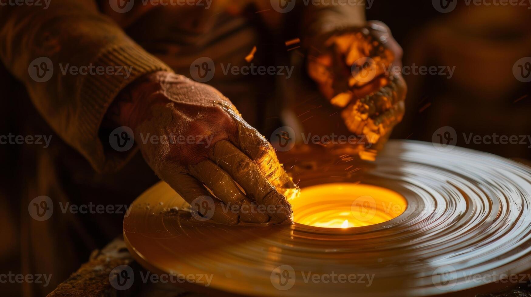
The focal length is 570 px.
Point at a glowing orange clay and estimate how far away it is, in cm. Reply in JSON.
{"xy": [345, 205], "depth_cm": 53.0}
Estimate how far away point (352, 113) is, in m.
0.581
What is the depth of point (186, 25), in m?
0.703
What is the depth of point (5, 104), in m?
0.676
